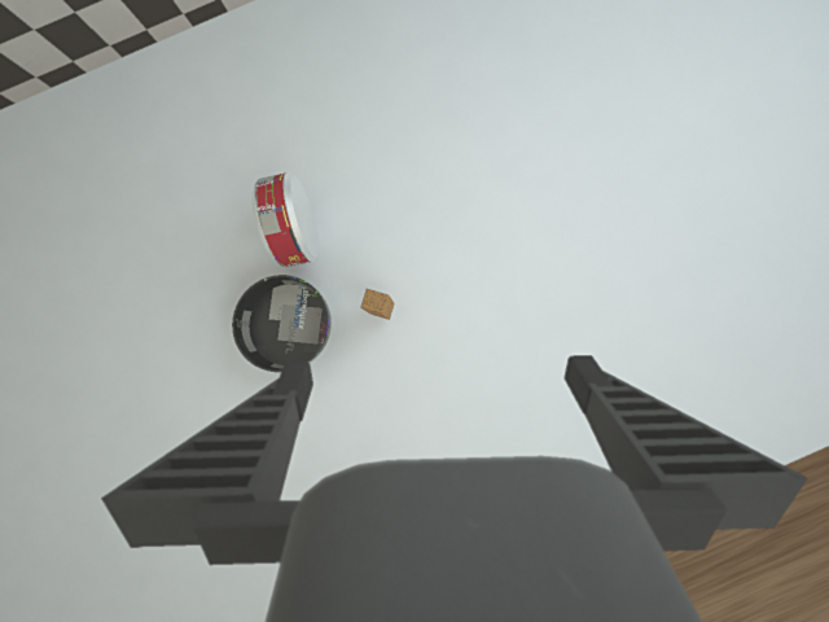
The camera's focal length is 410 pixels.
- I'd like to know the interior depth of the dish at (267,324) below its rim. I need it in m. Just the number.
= 0.025
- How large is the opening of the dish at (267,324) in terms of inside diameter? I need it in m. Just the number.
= 0.090
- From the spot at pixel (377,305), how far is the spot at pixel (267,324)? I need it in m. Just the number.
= 0.136
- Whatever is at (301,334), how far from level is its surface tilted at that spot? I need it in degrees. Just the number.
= 0
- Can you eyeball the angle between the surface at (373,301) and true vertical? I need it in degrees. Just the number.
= 90
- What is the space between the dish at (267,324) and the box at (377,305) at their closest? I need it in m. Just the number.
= 0.037
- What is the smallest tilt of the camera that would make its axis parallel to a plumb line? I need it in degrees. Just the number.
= 6
